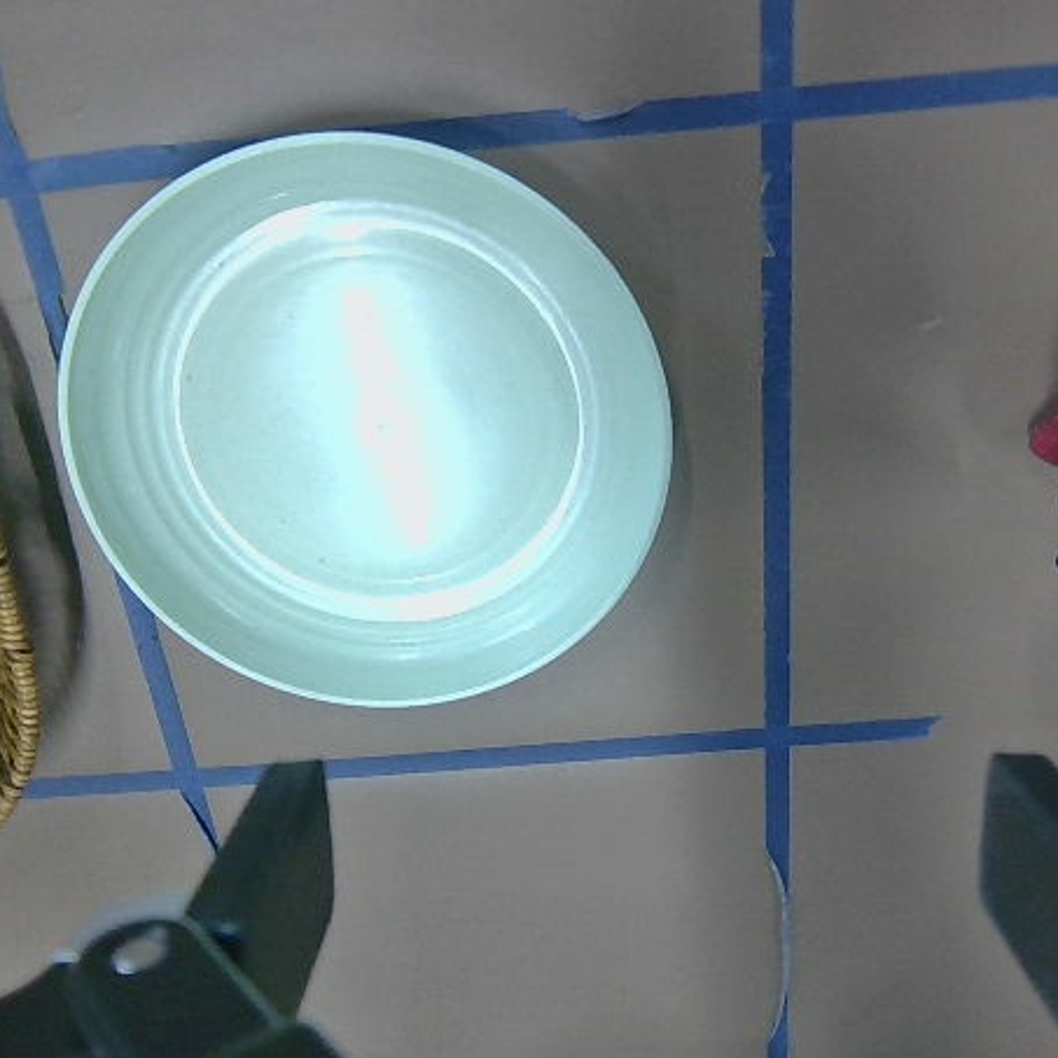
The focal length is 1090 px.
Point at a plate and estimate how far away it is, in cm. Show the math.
Location: (367, 423)
Edge pixels: (61, 419), (669, 419)
Apparent size = 669 - 61 = 608 px
Real size: about 19.4 cm
Depth = focal length * real size / apparent size = 1090 * 19.4 / 608 = 34.8 cm
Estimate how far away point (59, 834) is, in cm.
45.2
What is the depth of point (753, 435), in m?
0.377
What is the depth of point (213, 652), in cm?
38.1
